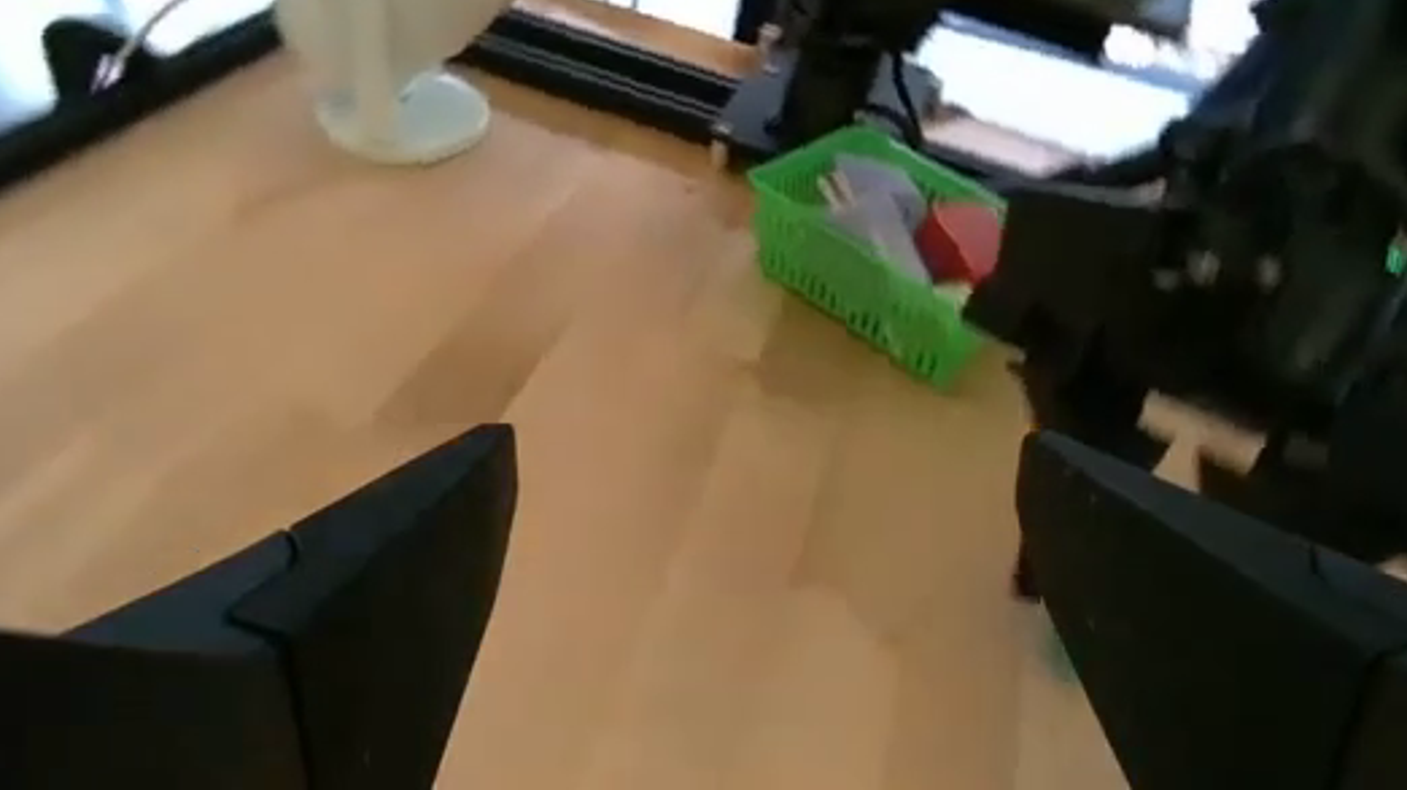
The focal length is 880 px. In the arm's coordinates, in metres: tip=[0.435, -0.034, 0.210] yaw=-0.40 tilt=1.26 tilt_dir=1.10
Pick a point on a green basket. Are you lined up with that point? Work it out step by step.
Green basket: at (893, 308)
Going straight down, the gripper lands: below the image
Gap right in the image ≈ 0.133 m
Gap up in the image ≈ 0.273 m
Image right, in the arm's axes = (cos(yaw), sin(yaw)) = (cos(-0.40), sin(-0.40)) = (0.921, -0.389)
Image up, in the arm's axes = (-sin(yaw), cos(yaw)) = (0.389, 0.921)
Move = gap right × image right + gap up × image up = 0.133 × (0.921, -0.389) + 0.273 × (0.389, 0.921) = (0.229, 0.200) m
Target = tip + move = (0.435, -0.034) + (0.229, 0.200) = (0.664, 0.166) m
Distance to move = √(0.229² + 0.200²) = 0.304 m
Lined up (within 0.02 m)? 0.304 ≥ 0.02, so no
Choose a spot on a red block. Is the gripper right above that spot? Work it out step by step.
Red block: at (958, 235)
Going straight down, the gripper lands: below the image
Gap right in the image ≈ 0.166 m
Gap up in the image ≈ 0.311 m
Image right, in the arm's axes = (cos(yaw), sin(yaw)) = (cos(-0.40), sin(-0.40)) = (0.921, -0.389)
Image up, in the arm's axes = (-sin(yaw), cos(yaw)) = (0.389, 0.921)
Move = gap right × image right + gap up × image up = 0.166 × (0.921, -0.389) + 0.311 × (0.389, 0.921) = (0.274, 0.222) m
Target = tip + move = (0.435, -0.034) + (0.274, 0.222) = (0.709, 0.188) m
Distance to move = √(0.274² + 0.222²) = 0.353 m
Lined up (within 0.02 m)? 0.353 ≥ 0.02, so no
